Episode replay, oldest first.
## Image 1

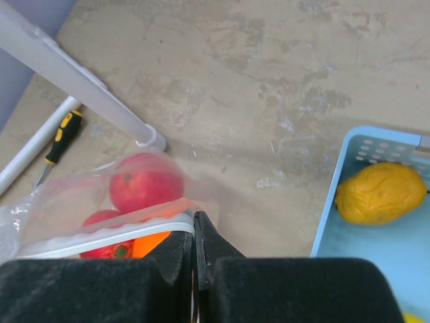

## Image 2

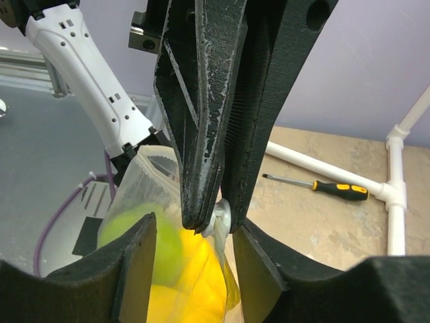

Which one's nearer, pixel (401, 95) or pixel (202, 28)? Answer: Pixel (202, 28).
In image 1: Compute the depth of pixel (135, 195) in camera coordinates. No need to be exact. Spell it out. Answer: Twenty-one centimetres.
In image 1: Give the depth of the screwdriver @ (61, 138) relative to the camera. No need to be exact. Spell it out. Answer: Forty-nine centimetres.
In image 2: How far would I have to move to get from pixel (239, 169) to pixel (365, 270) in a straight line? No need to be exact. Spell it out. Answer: Seven centimetres.
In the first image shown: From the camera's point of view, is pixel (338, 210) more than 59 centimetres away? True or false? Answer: False.
